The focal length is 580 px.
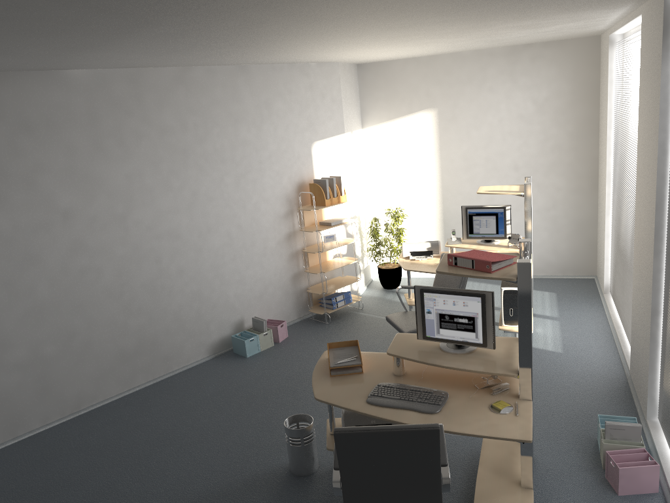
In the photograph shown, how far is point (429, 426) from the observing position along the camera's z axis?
8.64 feet

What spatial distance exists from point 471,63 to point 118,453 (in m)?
5.94

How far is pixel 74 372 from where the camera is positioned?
5214mm

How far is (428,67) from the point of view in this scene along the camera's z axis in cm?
753

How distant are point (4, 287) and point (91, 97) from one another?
5.78 feet

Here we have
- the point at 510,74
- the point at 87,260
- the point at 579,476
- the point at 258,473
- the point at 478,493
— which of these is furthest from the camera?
the point at 510,74

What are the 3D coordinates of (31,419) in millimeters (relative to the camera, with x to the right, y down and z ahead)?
(-2616, 1445, 4994)

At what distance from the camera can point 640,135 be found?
173 inches

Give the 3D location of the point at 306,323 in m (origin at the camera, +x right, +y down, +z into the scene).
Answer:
(-0.34, 0.86, 6.96)

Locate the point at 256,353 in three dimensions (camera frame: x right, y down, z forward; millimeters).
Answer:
(-844, 1097, 6215)

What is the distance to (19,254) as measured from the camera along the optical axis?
4786mm

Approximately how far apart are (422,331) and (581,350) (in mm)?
2530

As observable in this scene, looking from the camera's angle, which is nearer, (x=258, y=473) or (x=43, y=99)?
(x=258, y=473)

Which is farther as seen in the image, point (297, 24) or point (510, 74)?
point (510, 74)

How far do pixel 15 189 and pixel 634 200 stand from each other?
5.22 metres

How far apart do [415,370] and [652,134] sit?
89.7 inches

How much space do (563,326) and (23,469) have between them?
5.19 m

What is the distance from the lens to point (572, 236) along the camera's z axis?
753 cm

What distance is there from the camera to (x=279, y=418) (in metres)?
4.86

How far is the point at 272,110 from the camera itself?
6.45m

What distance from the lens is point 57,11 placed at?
8.12 feet

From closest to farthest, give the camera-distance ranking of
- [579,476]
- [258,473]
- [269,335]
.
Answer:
[579,476] < [258,473] < [269,335]

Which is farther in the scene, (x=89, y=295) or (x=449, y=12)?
(x=89, y=295)
